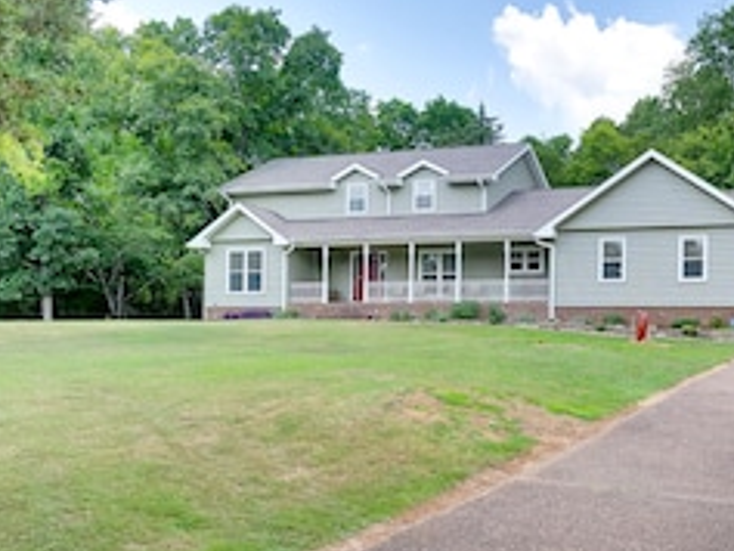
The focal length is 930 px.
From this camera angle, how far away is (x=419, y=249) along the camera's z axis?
3391 cm

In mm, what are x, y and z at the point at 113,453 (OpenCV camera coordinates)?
(-2255, 1643, 8639)

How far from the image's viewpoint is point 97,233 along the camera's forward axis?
4087 cm

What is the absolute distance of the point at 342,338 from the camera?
69.3 feet

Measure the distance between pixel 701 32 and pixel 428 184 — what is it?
29755 millimetres

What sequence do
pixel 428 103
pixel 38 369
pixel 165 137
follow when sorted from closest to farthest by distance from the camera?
pixel 38 369
pixel 165 137
pixel 428 103

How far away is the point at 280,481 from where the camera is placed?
805 cm

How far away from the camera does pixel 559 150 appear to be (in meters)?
58.7

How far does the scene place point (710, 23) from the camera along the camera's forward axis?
55.5 metres

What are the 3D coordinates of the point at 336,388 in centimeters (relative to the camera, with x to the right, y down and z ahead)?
(-36, 150, 1212)

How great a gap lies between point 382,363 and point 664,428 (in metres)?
5.30

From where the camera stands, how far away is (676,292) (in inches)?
1102

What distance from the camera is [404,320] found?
101ft

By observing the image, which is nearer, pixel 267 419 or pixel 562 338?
pixel 267 419

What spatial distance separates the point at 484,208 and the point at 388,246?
3726 millimetres

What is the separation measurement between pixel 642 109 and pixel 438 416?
51.0 meters

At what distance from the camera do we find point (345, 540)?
6685 mm

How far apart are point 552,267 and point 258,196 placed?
13.3 meters

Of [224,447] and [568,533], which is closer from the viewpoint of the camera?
[568,533]

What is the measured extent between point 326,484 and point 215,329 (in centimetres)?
1780

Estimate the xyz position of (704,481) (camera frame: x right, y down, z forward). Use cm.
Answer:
(316, 192, 821)

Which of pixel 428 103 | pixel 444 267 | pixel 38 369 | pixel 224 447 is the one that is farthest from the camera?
pixel 428 103

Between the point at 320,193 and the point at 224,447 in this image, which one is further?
the point at 320,193
